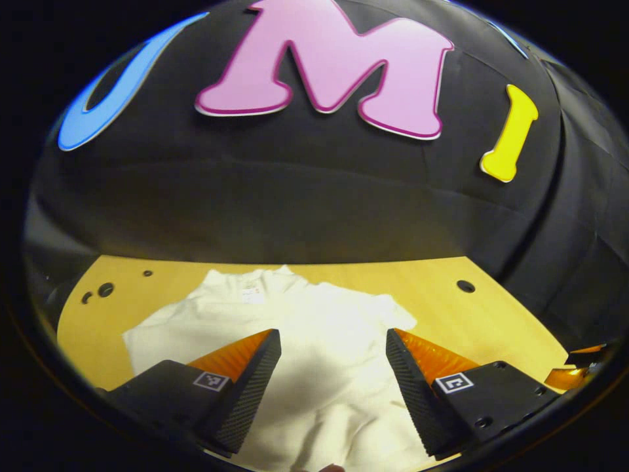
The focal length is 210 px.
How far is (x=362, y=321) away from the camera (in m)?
0.300

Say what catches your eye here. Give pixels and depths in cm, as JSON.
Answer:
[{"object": "shirt", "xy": [284, 328], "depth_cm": 28.9}]

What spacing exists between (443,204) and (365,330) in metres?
0.310

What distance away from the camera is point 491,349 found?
0.225m

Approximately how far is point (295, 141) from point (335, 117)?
0.216 feet

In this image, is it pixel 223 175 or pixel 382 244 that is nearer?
pixel 223 175

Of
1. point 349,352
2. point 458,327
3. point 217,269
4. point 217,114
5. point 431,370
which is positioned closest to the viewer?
point 431,370

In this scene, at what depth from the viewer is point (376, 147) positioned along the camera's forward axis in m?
0.270

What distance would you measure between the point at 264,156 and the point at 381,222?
24.2 centimetres

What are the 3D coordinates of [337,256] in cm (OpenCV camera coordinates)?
(4.7, 4.9, 43.5)

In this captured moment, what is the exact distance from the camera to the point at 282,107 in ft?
0.699

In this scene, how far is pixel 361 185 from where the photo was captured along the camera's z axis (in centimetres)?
31.1

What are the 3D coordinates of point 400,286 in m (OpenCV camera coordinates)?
(0.180, 0.123, 0.407)

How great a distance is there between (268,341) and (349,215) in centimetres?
27.5

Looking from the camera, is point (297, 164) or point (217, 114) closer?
point (217, 114)

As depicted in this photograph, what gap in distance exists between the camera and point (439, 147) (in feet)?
0.905

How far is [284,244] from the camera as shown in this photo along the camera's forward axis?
38.5 cm

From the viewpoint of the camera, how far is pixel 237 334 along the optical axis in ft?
0.885
